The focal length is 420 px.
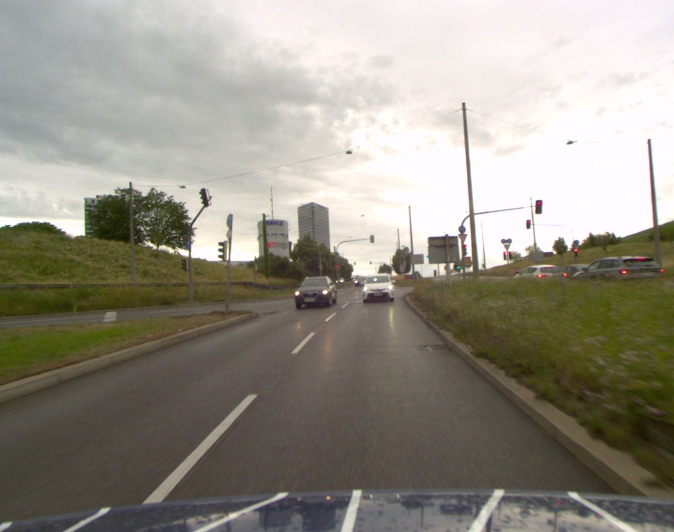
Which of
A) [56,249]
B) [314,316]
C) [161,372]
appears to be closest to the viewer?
[161,372]

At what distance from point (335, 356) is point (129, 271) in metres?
44.8

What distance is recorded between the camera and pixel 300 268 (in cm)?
7467

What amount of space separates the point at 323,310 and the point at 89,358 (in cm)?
1225

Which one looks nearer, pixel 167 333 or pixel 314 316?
pixel 167 333

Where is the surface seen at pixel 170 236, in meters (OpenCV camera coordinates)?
(-25.24, -4.42, 65.51)

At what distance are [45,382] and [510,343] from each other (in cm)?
749

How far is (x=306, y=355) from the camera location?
9.02m

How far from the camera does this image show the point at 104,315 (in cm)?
2251

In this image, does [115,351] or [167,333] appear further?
[167,333]

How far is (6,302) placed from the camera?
22.2 meters

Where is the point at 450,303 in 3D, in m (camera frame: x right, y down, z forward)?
(3.28, 1.08, 11.87)

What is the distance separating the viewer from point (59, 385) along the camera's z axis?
22.5 ft

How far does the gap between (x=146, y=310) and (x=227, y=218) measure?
35.8 ft

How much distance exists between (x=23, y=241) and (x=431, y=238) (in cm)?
4756

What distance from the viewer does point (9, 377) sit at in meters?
7.07

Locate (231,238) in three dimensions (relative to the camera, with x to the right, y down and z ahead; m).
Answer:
(-4.48, -1.14, 18.23)

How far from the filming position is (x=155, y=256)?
5527 centimetres

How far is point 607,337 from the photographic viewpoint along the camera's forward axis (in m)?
6.00

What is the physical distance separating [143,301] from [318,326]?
1706 cm

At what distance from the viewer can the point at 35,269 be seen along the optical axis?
40.3 m

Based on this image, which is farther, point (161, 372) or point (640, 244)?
point (640, 244)

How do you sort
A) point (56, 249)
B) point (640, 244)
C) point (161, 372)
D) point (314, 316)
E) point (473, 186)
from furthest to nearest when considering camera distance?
point (640, 244) → point (56, 249) → point (473, 186) → point (314, 316) → point (161, 372)
